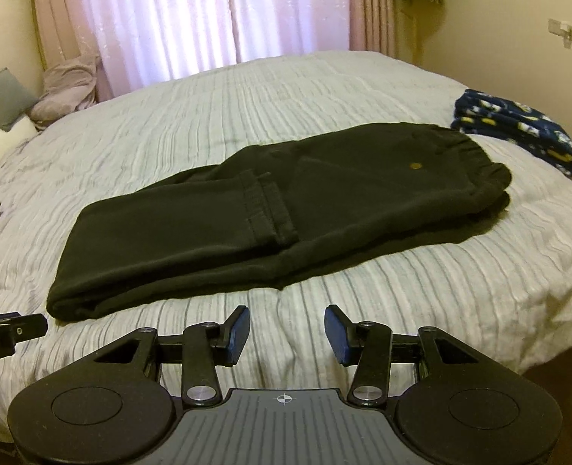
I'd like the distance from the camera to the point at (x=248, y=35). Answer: approximately 129.5 centimetres
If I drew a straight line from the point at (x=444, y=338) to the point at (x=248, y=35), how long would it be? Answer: approximately 169.2 centimetres
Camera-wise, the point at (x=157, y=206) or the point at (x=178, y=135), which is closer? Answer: the point at (x=157, y=206)
